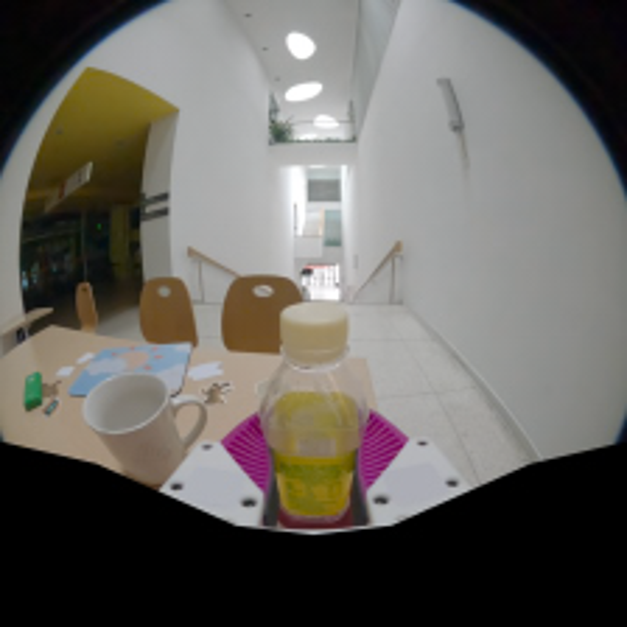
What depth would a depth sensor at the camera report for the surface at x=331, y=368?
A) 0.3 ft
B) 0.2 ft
A) 0.3 ft
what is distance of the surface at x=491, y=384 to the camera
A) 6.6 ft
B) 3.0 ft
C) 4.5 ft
C) 4.5 ft
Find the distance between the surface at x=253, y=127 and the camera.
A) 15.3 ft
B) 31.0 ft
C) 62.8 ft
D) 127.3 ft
A) 15.3 ft
